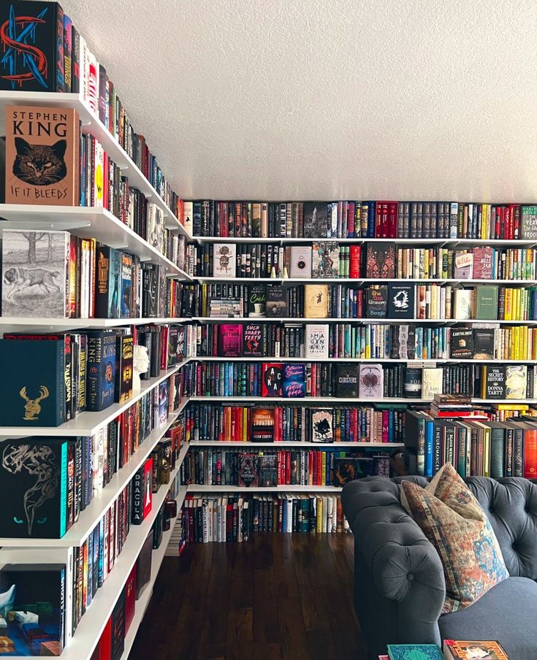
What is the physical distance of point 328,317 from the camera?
340 cm

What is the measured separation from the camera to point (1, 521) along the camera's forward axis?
1195 mm

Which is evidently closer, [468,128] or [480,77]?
[480,77]

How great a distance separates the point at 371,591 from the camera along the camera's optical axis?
2.02 meters

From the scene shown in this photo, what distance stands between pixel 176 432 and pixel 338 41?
2.21 metres

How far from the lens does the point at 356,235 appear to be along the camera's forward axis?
3354 millimetres

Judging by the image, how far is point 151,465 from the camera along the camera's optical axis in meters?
2.23

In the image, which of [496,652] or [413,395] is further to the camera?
[413,395]

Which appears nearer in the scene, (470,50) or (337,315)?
(470,50)

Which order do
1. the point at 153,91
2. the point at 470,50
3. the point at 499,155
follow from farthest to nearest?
the point at 499,155 > the point at 153,91 > the point at 470,50

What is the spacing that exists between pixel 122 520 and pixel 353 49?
77.0 inches

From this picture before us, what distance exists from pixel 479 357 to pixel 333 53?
258 centimetres

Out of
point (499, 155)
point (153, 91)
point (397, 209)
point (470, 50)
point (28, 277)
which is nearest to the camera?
point (28, 277)

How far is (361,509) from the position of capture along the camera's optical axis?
6.71 feet

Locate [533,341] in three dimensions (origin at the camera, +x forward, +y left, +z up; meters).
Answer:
(3.38, -2.02, -0.09)

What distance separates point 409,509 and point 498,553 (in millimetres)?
411

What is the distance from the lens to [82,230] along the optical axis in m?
1.55

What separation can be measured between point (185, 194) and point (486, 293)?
7.74ft

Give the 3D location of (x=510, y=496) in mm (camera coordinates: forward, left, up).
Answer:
(2242, -1224, -845)

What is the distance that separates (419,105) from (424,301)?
5.82 ft

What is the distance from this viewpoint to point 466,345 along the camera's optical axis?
133 inches

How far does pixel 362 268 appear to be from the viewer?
3412 mm

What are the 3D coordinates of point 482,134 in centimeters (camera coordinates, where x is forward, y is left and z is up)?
(214, -103, 94)
